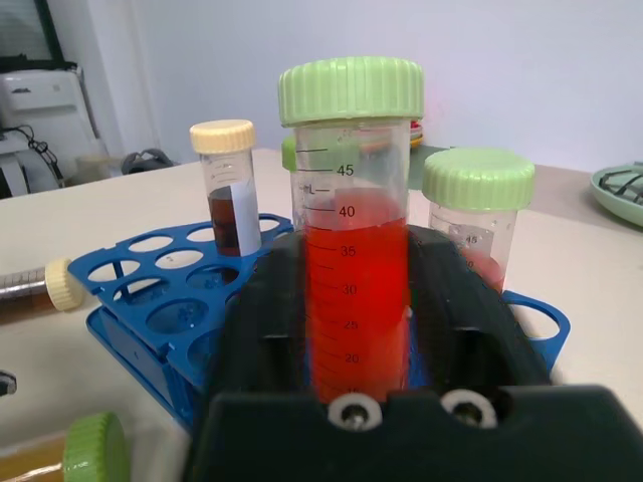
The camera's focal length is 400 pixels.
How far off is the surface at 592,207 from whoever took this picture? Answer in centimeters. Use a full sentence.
Looking through the camera, the surface at 592,207 is about 40.3 centimeters away.
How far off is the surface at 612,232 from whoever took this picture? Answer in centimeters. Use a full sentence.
Looking through the camera, the surface at 612,232 is about 34.6 centimeters away.
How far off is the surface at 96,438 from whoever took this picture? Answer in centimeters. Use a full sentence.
Looking through the camera, the surface at 96,438 is about 13.9 centimeters away.
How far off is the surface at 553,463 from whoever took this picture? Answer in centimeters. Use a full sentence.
Looking through the camera, the surface at 553,463 is about 4.8 centimeters away.
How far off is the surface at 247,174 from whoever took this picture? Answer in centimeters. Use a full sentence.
Looking through the camera, the surface at 247,174 is about 21.8 centimeters away.
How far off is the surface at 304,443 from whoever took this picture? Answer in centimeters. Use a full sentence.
Looking through the camera, the surface at 304,443 is about 5.2 centimeters away.
